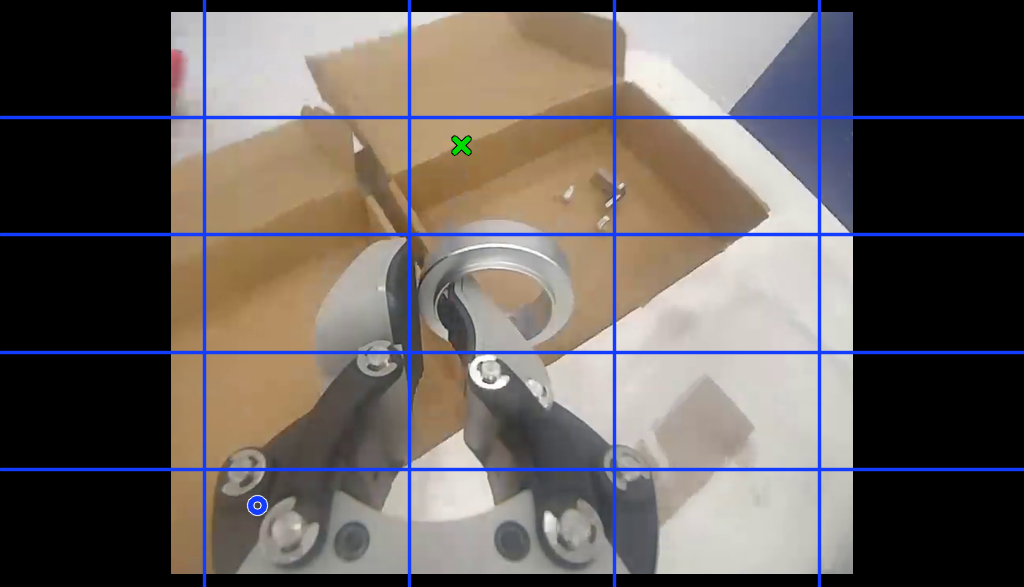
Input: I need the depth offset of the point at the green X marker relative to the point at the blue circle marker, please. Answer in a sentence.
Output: It's 31.6 cm deeper.
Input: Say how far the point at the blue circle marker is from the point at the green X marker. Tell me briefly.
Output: Roughly 36.5 cm.
